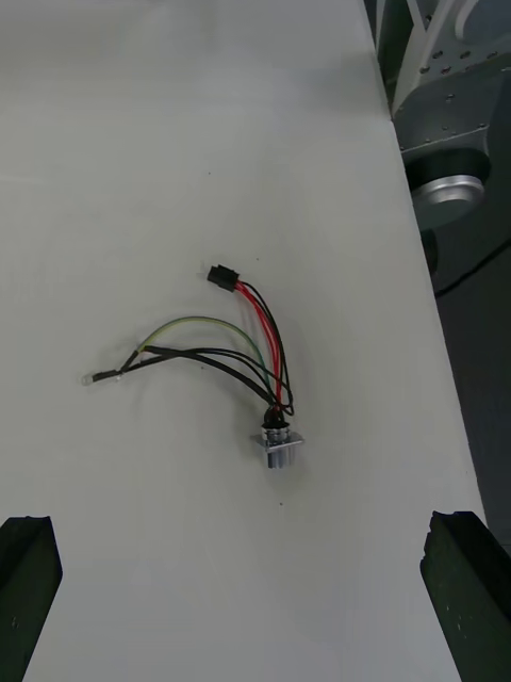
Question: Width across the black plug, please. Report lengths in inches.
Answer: Roughly 0.7 inches

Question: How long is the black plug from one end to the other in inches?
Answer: Roughly 1.0 inches

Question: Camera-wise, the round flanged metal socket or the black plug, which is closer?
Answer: The round flanged metal socket

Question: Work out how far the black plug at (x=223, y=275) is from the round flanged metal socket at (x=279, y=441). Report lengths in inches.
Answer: Roughly 5.6 inches

